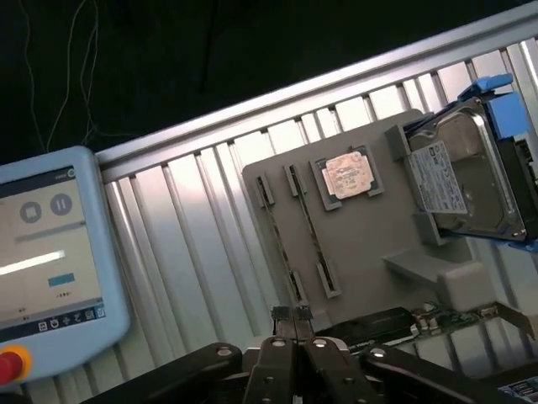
Does the processor chip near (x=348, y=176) measure less than 12 cm in width? Format: JSON
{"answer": true}
What is the camera-frame offset (left/right, up/down, forward/back) of the grey parts holder near (x=328, y=244) relative to the processor chip near (x=348, y=176)? Give it in centimetres. Positive means right and up and forward. Format: JSON
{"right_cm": -1.9, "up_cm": -7.3, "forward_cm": 1.3}
